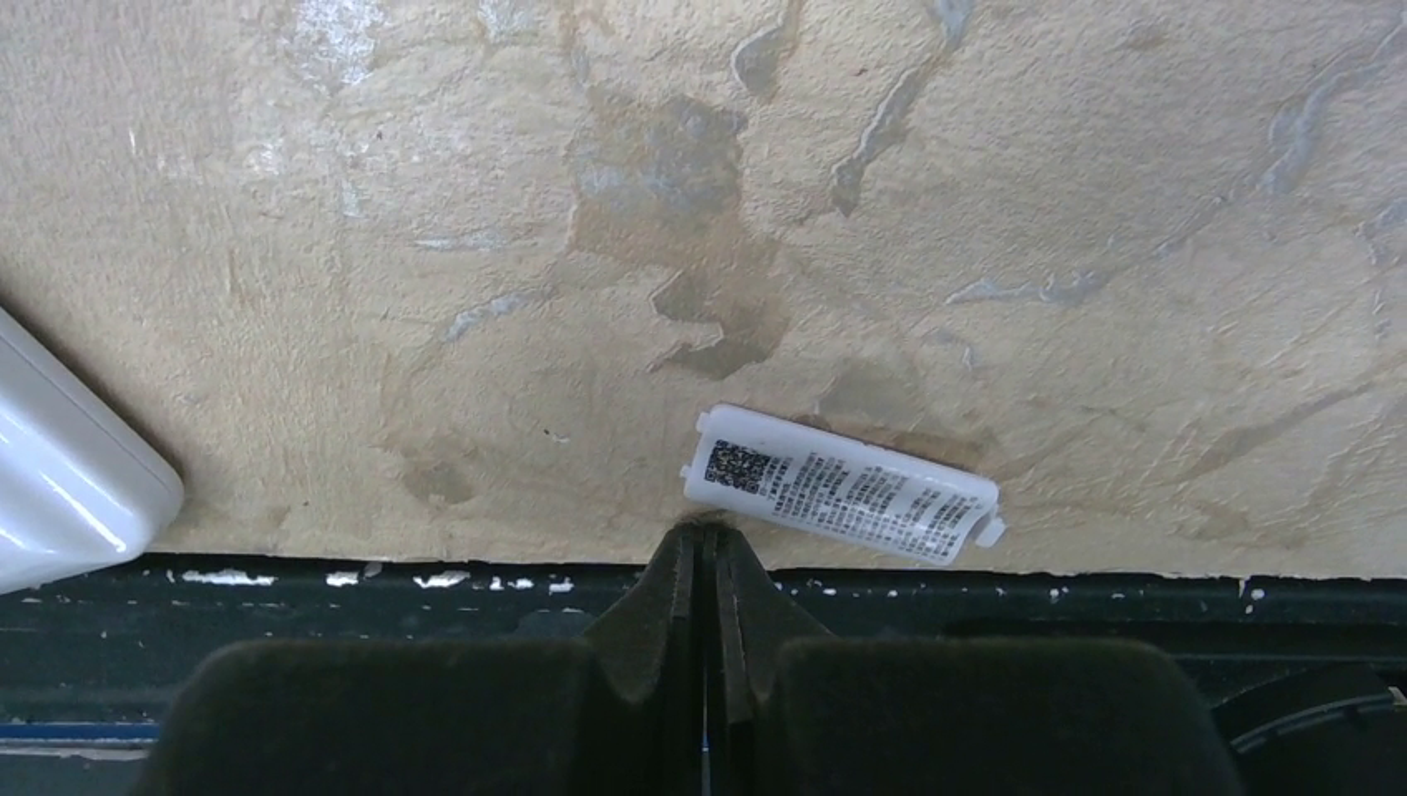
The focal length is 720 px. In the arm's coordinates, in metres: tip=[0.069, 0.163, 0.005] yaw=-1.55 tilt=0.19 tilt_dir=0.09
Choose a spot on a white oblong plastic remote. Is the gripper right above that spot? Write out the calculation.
White oblong plastic remote: pixel (90, 488)
Where the gripper would land: (707, 532)
Offset right in the image ≈ -0.100 m
Offset up in the image ≈ 0.028 m
Image right, in the arm's axes = (cos(yaw), sin(yaw)) = (cos(-1.55), sin(-1.55)) = (0.021, -1.000)
Image up, in the arm's axes = (-sin(yaw), cos(yaw)) = (1.000, 0.021)
Move = offset right × image right + offset up × image up = -0.100 × (0.021, -1.000) + 0.028 × (1.000, 0.021) = (0.026, 0.101) m
New position = tip + move = (0.069, 0.163) + (0.026, 0.101) = (0.095, 0.264) m
Length of the move = √(0.026² + 0.101²) = 0.104 m
Lined up (within 0.02 m)? 0.104 ≥ 0.02, so no
